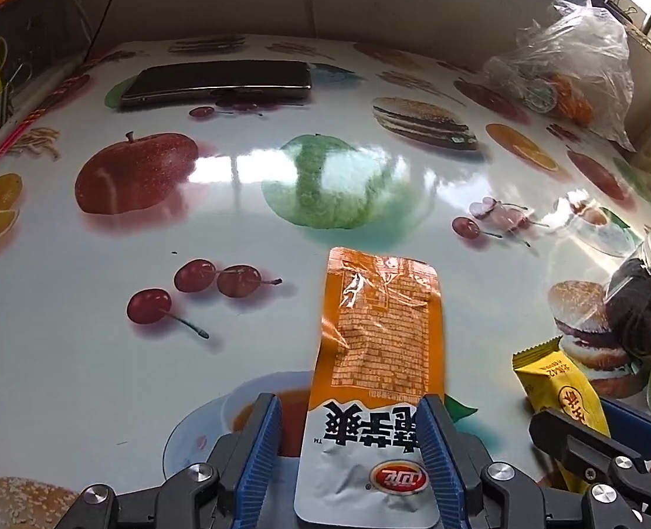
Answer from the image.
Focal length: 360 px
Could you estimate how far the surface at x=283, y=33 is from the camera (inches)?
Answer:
16.6
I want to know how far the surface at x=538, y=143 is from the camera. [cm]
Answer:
31.5
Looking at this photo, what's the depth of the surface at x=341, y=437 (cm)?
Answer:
11.7
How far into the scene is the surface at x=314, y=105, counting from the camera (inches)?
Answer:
10.6
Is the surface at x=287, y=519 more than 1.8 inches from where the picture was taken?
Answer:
yep
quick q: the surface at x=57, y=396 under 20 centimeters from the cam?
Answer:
yep
